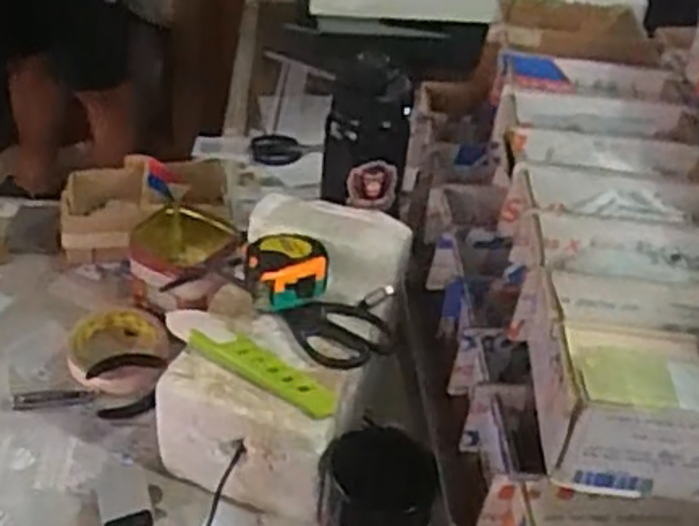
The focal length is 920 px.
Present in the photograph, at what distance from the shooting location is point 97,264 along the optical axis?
979 mm

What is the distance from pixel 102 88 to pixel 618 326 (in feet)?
5.249

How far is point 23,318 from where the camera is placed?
3.038ft

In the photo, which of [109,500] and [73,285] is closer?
[109,500]

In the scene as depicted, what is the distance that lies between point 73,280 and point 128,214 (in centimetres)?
9.4

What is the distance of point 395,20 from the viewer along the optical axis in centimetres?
134.2

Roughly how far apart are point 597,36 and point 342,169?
38.4cm

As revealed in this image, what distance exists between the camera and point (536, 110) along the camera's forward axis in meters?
0.853

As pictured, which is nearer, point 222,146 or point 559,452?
point 559,452

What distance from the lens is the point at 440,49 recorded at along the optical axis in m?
1.456

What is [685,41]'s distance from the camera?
938 millimetres

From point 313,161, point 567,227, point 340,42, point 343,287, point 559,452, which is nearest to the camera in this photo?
point 559,452

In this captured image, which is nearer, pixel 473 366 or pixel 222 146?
pixel 473 366

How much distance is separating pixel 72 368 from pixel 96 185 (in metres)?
0.280

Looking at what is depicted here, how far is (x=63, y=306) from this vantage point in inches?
36.21

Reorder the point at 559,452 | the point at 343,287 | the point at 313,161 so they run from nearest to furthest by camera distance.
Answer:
the point at 559,452 → the point at 343,287 → the point at 313,161

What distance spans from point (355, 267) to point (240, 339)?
0.441 ft

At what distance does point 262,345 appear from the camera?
0.762 m

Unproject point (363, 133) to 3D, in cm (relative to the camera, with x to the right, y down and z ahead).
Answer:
(1.2, -11.8, 83.3)

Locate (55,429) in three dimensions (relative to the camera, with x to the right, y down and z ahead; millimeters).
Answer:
(-260, 147, 802)

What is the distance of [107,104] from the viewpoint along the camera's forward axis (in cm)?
207.4

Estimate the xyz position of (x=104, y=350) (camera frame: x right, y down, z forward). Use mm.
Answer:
(-242, 86, 897)

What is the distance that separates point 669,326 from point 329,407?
25.5 cm
